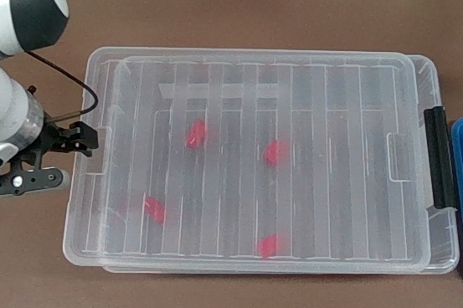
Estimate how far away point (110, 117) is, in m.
0.965
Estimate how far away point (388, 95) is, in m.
0.974
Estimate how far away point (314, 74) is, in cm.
98.6
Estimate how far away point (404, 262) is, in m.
0.871
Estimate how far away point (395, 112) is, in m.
0.961
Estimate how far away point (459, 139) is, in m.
1.109
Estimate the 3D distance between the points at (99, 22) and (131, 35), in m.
0.085
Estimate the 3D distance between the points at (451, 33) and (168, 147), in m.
0.706
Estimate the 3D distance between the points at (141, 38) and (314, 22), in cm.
38.9
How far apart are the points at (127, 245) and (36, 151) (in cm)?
24.4
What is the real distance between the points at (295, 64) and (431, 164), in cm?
29.3
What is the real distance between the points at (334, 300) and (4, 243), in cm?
64.5
